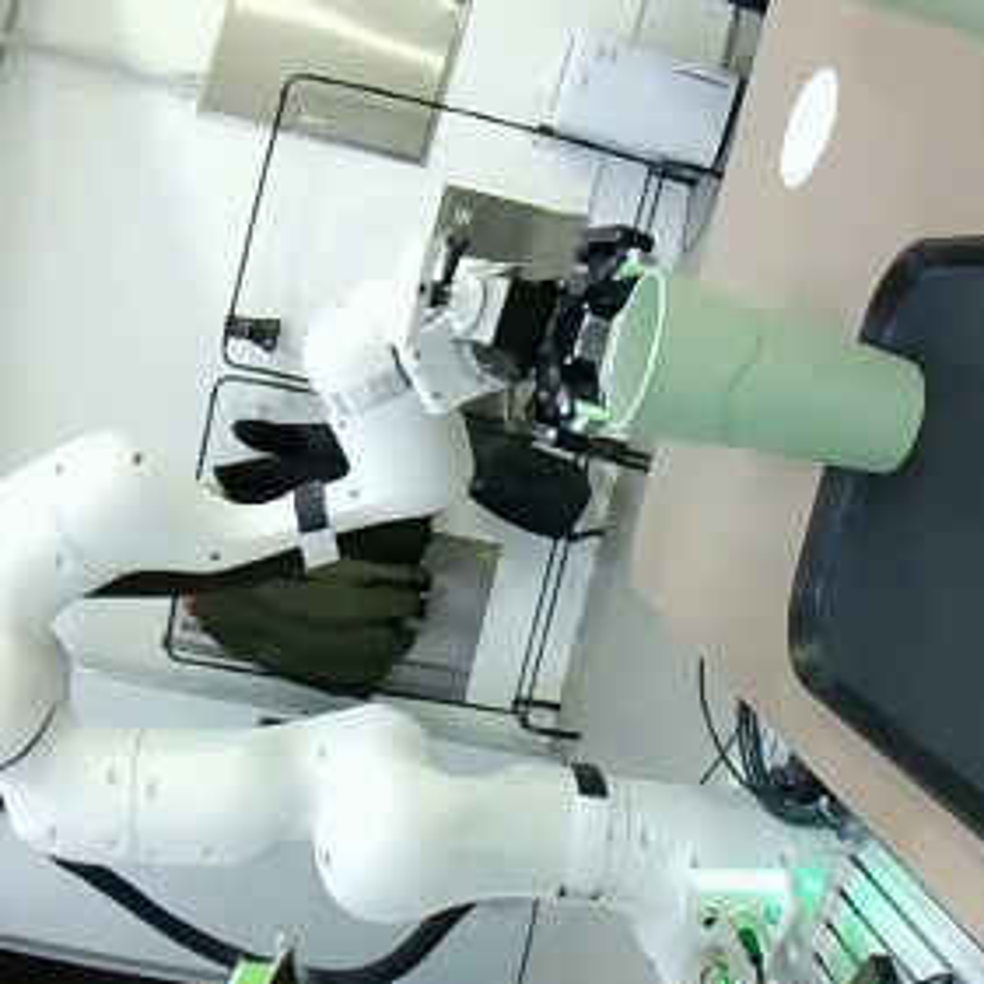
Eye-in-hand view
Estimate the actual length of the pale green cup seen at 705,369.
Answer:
Roughly 16.9cm
